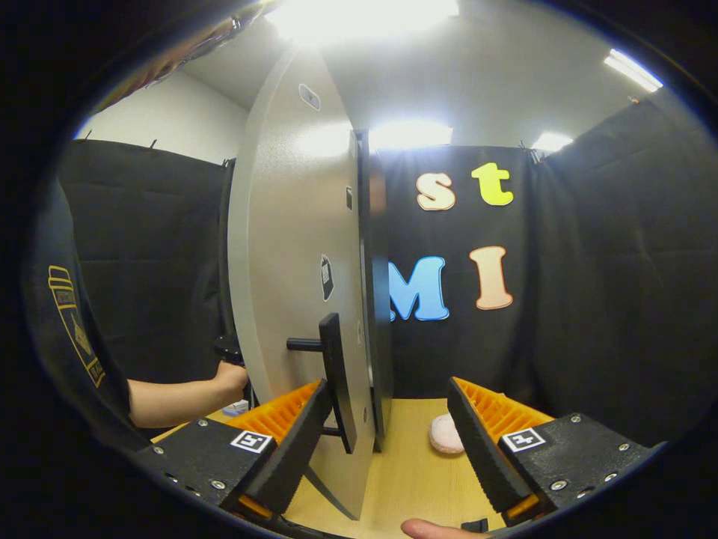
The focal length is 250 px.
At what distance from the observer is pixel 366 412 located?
379 mm

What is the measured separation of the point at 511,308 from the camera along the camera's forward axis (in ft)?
2.719

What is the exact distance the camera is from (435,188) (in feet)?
3.380

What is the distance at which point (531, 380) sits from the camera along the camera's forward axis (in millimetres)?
731

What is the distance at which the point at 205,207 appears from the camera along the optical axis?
3.535ft

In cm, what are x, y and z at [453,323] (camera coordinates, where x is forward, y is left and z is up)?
(88.4, -37.7, -24.9)

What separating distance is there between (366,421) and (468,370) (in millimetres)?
654

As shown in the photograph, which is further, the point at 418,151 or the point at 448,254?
the point at 418,151

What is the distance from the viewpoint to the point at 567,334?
0.611m

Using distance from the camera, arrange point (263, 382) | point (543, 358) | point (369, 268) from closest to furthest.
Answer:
1. point (263, 382)
2. point (369, 268)
3. point (543, 358)

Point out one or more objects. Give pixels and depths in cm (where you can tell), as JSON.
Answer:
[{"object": "wooden tabletop", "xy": [403, 471]}, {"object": "small pale round coaster", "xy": [445, 434], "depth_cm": 44.8}, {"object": "pale grey cabinet door", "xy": [291, 247]}, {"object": "bare forearm", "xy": [179, 391]}, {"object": "black bar handle", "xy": [332, 374]}]

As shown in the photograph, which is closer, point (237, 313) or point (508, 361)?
point (237, 313)

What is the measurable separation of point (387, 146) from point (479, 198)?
1.955 ft

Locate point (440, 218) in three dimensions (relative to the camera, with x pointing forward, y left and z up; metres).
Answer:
(0.994, -0.355, 0.258)

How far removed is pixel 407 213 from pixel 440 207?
0.155m

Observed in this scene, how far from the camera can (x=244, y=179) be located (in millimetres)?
122

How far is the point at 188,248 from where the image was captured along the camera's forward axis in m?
0.949

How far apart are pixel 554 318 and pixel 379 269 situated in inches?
30.23
